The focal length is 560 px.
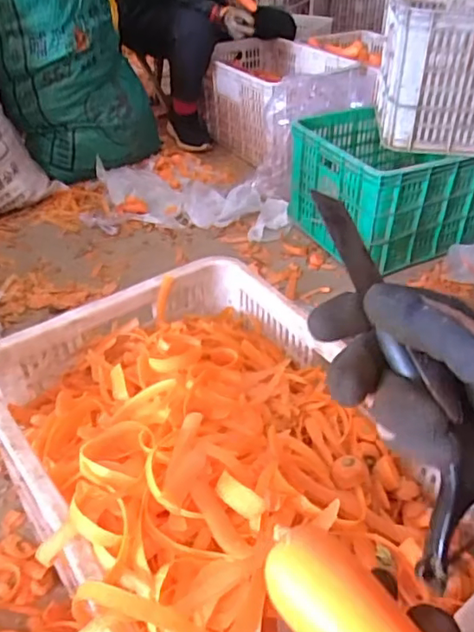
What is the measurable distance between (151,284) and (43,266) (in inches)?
23.21

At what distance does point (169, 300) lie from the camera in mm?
771

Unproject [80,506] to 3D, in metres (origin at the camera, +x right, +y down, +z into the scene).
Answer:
(-0.126, 0.152, 0.491)

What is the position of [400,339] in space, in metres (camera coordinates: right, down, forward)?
(0.076, 0.010, 0.258)

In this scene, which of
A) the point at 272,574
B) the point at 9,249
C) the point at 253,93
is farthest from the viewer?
the point at 253,93

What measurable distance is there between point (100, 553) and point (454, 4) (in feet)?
4.288

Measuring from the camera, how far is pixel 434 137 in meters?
1.096

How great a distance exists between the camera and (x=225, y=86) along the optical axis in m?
1.608

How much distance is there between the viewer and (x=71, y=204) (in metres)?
1.462

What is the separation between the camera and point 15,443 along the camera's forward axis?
566 millimetres

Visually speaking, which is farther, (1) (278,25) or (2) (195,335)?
(1) (278,25)

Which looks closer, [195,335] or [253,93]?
[195,335]

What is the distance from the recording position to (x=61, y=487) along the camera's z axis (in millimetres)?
544

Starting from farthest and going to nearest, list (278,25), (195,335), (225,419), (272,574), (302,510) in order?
1. (278,25)
2. (195,335)
3. (225,419)
4. (302,510)
5. (272,574)

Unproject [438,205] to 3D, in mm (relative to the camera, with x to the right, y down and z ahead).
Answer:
(435, -240, 1160)

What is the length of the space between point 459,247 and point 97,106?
98.1 cm

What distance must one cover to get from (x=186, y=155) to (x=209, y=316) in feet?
3.249

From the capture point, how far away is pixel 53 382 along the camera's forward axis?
2.376 feet

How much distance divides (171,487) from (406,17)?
937mm

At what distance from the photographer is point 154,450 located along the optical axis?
1.714ft

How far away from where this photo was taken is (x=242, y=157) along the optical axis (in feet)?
5.620

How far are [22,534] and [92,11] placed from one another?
47.98 inches

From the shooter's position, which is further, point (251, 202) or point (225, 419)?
point (251, 202)
